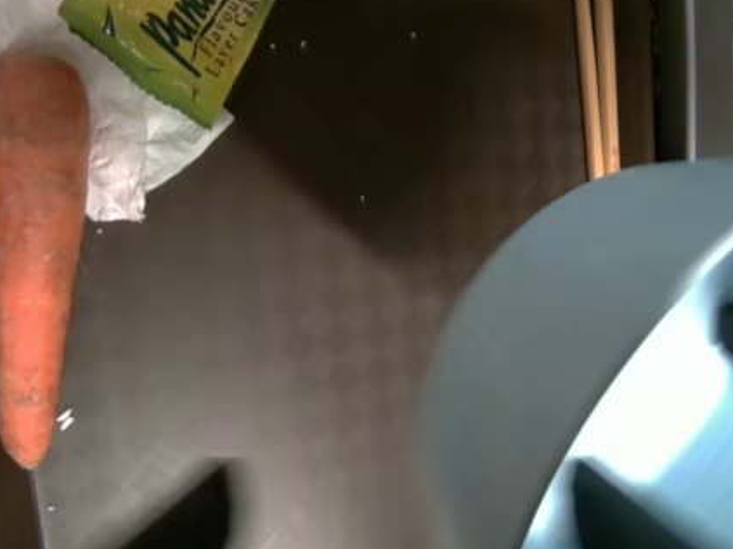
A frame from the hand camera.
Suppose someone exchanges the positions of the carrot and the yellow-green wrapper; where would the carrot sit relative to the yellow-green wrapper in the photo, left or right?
right
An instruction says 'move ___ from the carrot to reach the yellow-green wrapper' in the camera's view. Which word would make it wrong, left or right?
left
